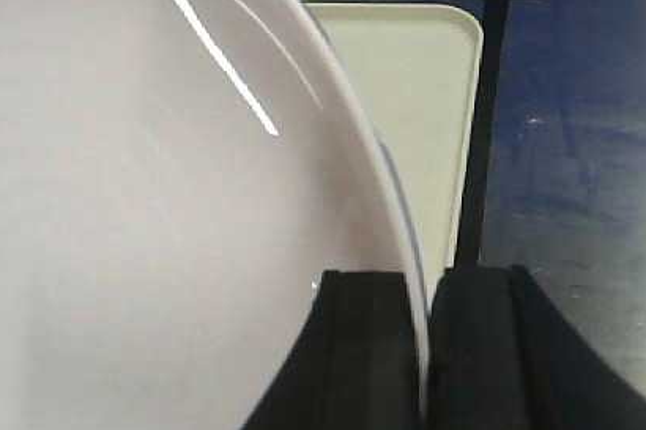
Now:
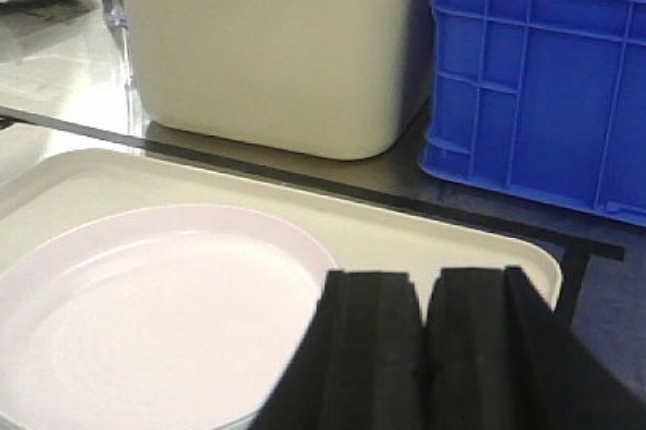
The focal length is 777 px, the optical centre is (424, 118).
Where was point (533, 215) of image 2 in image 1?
out of view
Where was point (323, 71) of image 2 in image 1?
out of view
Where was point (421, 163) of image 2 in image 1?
out of view
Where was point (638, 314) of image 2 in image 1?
[560, 50]
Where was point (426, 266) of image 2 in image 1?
[353, 52]
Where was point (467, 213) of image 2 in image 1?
out of view
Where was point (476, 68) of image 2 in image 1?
out of view
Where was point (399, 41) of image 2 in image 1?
out of view
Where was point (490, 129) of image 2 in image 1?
out of view
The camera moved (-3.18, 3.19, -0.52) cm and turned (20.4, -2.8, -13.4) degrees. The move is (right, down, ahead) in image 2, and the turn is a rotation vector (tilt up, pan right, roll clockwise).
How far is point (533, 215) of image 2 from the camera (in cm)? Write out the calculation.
Same point in image 1: out of view, so can't triangulate
Estimated depth ≈ 55.1 cm
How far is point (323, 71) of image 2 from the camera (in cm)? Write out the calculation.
Same point in image 1: out of view, so can't triangulate
Estimated depth ≈ 57.3 cm
